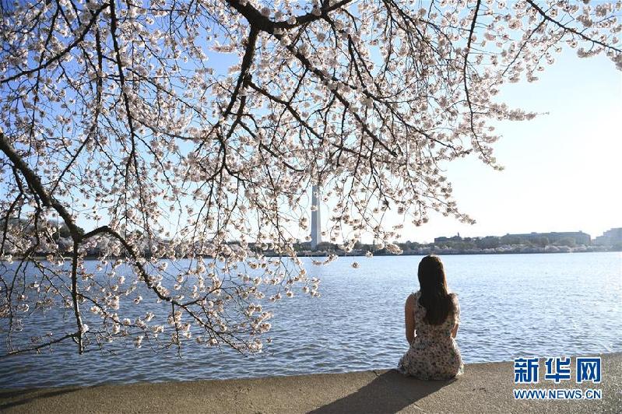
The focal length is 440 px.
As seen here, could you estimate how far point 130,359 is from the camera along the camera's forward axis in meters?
9.52

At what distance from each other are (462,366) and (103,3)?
580cm

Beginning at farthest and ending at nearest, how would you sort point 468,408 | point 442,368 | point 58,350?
point 58,350
point 442,368
point 468,408

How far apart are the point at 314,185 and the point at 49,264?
466 cm

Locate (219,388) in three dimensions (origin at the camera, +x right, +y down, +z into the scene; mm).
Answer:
(-922, 1840, 4418)

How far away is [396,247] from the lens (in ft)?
16.3

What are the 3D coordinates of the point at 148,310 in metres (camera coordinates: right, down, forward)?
(-6.12, 3.88, 16.42)

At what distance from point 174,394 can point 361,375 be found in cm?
191

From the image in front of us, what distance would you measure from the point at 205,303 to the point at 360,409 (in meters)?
2.95

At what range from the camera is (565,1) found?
4.59 meters

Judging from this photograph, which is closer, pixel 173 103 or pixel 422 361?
pixel 422 361

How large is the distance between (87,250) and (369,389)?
15.6 ft

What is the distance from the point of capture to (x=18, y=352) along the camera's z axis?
19.5ft

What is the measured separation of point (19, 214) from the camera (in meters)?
5.73

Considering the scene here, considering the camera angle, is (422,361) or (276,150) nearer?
(422,361)

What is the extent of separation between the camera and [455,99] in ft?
16.7

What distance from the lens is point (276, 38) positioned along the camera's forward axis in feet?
15.0

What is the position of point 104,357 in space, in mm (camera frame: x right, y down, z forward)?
(-4592, 3353, 9719)

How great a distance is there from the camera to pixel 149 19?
6.19 m

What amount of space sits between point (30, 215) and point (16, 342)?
7080 mm

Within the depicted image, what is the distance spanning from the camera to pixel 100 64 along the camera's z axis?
558cm

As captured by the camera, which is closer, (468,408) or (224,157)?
(468,408)

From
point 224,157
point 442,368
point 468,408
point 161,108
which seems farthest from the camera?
point 161,108
